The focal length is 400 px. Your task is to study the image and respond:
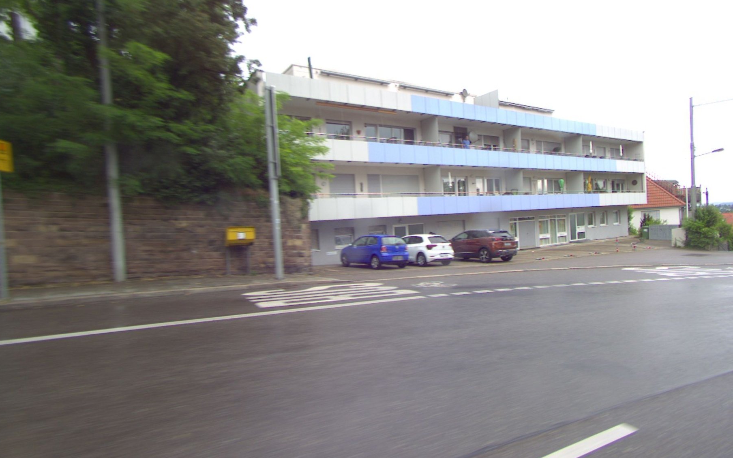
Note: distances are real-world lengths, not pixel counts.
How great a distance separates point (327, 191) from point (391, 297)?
1292cm

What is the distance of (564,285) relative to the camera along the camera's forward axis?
35.1 feet

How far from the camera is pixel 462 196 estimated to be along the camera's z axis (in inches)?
956

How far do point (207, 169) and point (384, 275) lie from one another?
641 centimetres

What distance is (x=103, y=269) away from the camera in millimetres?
10984

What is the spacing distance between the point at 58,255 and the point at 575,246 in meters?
29.0

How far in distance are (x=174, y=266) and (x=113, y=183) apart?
9.05 feet

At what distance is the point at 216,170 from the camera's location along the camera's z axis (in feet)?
41.0

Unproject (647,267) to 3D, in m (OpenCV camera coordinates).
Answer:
(10.96, 1.43, 15.55)

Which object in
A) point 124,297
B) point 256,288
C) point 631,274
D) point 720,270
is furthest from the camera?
point 720,270

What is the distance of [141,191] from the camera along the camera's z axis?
11.6 metres

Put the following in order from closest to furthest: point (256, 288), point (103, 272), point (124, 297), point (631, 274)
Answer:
1. point (124, 297)
2. point (256, 288)
3. point (103, 272)
4. point (631, 274)

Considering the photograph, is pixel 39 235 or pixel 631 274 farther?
pixel 631 274

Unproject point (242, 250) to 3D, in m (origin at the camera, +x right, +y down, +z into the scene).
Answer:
(-4.06, 0.69, 13.09)

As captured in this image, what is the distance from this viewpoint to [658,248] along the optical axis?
2542 cm

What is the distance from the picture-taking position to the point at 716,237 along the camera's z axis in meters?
27.1

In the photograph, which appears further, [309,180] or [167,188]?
[309,180]

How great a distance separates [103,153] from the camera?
10664mm

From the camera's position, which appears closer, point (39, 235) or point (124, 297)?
point (124, 297)

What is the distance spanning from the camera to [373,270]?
14.4m

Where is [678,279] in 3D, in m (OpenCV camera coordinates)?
(9.62, 1.49, 12.30)

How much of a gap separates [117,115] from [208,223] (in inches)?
151

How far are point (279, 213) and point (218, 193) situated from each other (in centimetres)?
212
